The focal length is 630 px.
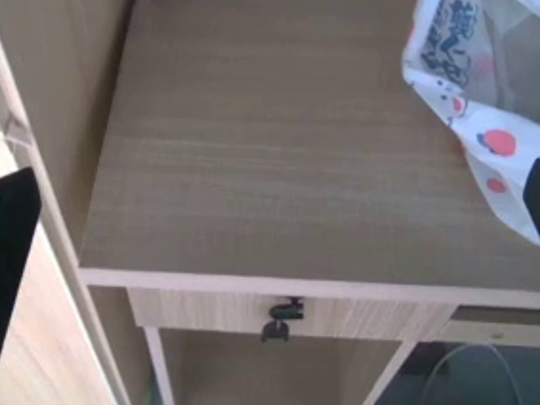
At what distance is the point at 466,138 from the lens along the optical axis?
516mm

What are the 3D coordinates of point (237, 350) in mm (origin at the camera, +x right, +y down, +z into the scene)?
(-57, 254, 1075)

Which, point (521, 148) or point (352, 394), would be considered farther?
point (352, 394)

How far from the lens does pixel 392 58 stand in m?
0.646

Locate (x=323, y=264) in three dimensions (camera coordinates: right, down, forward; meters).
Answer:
(0.041, 0.050, 0.502)

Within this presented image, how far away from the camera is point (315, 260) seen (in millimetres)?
504

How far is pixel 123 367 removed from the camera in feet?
2.790

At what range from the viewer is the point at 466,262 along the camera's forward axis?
51.5cm

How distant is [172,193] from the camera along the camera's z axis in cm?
52.8

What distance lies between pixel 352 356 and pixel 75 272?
1.690ft

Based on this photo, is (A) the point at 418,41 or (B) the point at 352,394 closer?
(A) the point at 418,41

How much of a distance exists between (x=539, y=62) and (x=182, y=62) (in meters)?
0.354

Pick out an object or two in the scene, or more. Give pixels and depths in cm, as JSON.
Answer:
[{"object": "bag", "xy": [527, 29], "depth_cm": 66.0}]

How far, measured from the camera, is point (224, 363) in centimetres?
105.8

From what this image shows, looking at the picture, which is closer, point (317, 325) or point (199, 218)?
point (199, 218)

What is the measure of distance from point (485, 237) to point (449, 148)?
9.5 centimetres

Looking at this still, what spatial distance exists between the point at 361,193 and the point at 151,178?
0.588 ft

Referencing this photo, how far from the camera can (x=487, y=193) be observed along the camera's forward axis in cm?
53.1
